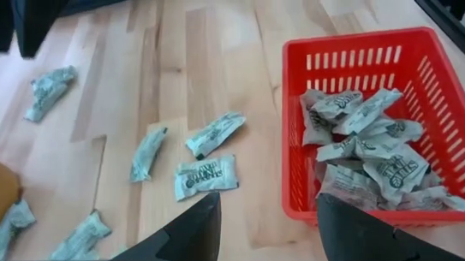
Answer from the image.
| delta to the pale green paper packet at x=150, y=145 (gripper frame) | left 0.097 m, down 0.021 m, forward 0.144 m |
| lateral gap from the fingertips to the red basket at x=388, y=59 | right 0.107 m |
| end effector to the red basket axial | 0.143 m |
